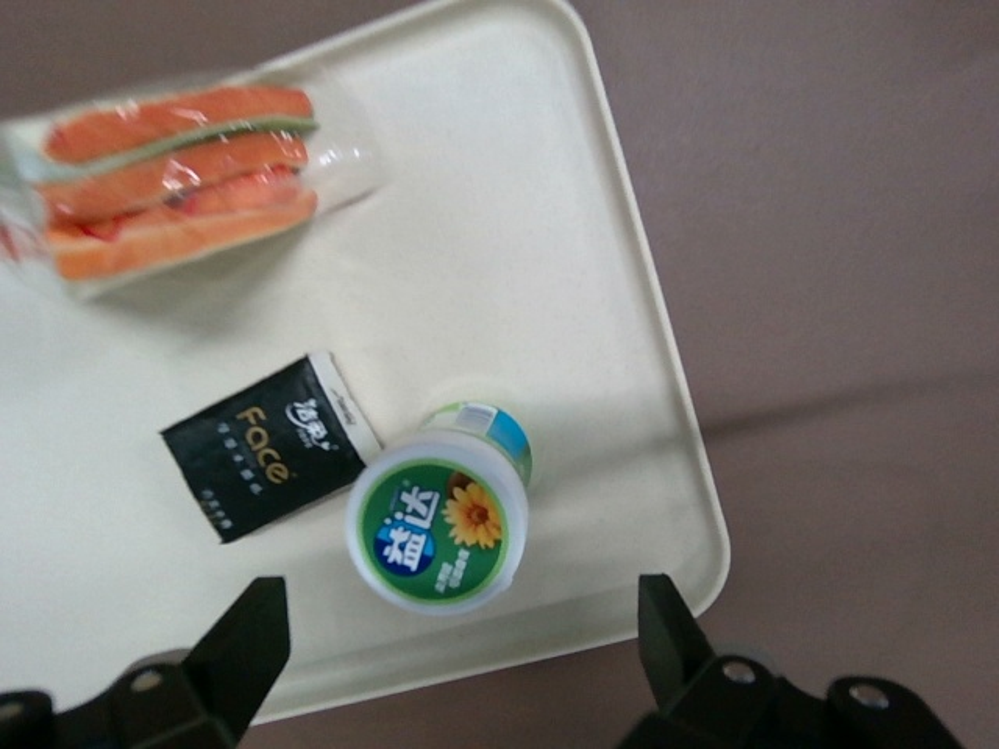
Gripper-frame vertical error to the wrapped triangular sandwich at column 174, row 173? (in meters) up by 0.111 meters
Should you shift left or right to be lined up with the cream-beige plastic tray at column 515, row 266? right
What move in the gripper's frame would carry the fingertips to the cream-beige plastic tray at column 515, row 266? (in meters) right by 0.013 meters; up by 0.086 meters; forward by 0.104 meters
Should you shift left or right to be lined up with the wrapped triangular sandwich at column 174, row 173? left
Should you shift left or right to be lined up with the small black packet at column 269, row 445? left
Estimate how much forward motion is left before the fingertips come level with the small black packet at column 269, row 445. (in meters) 0.085 meters
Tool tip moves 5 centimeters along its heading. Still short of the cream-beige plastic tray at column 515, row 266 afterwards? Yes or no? yes
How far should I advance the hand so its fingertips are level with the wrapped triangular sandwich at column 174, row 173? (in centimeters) 4.4 centimeters
